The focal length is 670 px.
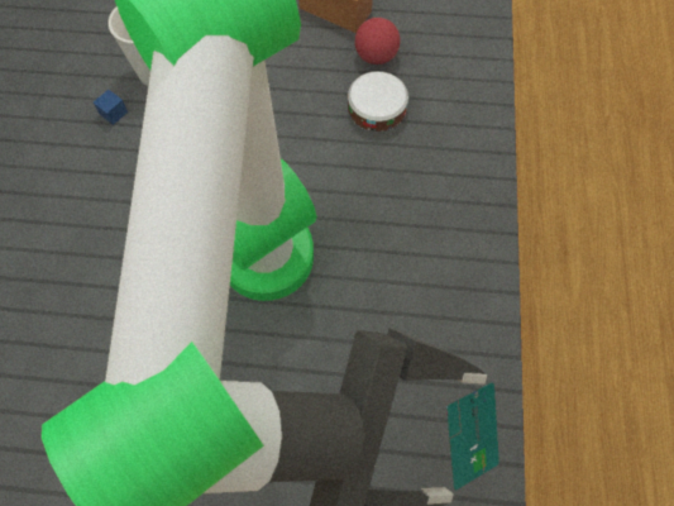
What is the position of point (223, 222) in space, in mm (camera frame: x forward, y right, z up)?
(436, -74, 20)

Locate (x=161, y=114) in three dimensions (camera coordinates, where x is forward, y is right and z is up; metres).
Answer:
(0.439, -0.116, 0.092)

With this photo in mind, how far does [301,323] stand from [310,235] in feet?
0.363

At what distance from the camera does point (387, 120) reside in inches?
36.65

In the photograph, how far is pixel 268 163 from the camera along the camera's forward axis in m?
0.627

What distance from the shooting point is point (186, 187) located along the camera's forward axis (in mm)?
423

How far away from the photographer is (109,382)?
40.9cm

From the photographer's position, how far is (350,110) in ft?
3.103

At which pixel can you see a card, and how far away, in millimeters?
(473, 435), 589 millimeters

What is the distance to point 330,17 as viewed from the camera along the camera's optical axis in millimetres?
1031

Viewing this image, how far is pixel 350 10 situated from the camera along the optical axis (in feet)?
3.264

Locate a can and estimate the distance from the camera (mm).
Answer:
(377,101), 936 mm

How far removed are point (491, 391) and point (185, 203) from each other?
322 millimetres

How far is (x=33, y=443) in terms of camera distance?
30.67 inches

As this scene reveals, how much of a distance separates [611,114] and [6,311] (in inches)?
61.29

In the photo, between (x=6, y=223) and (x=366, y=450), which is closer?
(x=366, y=450)

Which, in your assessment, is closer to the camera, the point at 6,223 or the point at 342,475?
the point at 342,475

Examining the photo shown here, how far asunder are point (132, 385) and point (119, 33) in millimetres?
682
